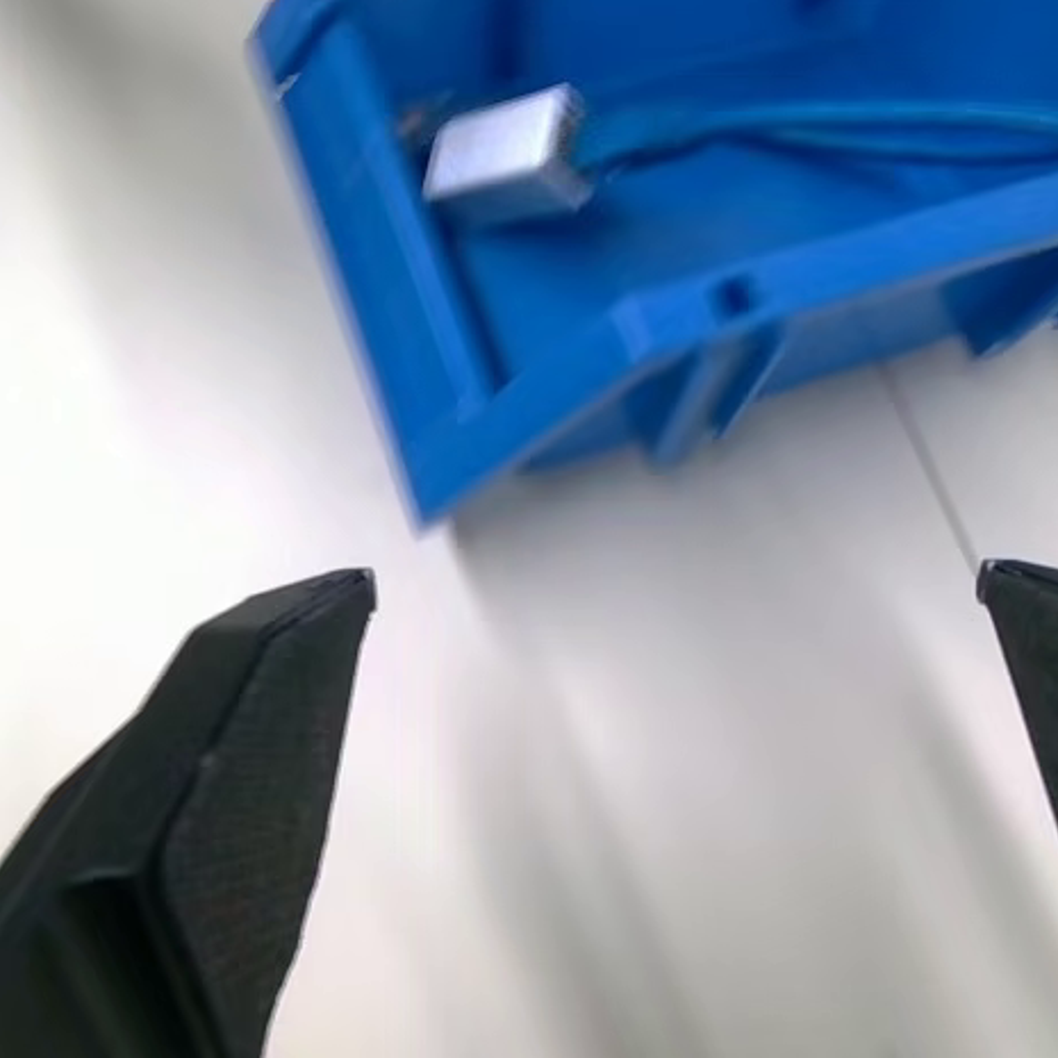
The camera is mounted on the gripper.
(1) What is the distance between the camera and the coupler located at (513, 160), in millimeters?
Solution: 203 mm
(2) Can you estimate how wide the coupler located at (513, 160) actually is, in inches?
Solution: 1.4 in
